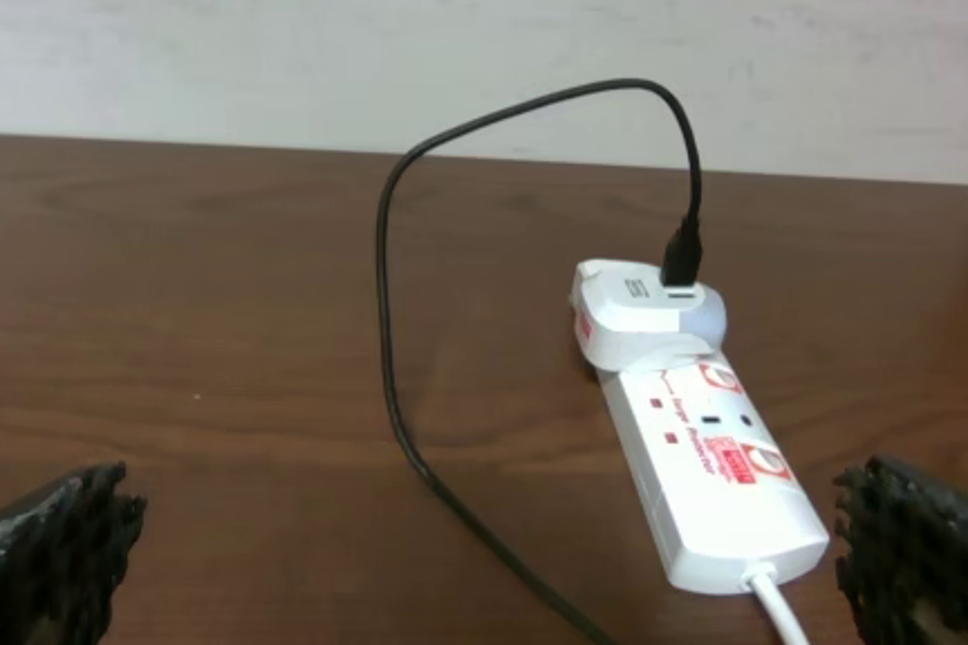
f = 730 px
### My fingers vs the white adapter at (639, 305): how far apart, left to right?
78 millimeters right, roughly.

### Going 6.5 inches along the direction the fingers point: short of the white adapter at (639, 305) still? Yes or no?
Yes

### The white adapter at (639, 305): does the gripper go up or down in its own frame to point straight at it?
It's down in the gripper's frame.

